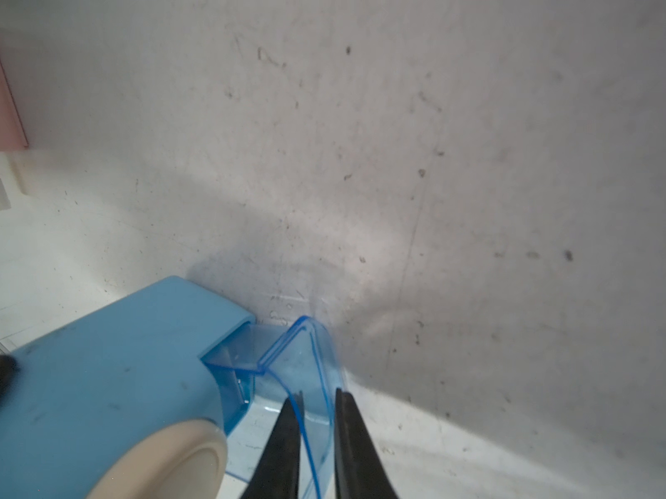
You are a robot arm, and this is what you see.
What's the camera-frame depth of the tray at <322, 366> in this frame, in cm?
11.0

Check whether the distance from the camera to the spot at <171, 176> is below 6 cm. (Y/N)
N

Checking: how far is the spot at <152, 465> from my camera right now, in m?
0.063

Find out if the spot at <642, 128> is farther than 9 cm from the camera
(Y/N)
N

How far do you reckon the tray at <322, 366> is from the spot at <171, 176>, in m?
0.094

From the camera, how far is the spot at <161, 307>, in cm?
10.8

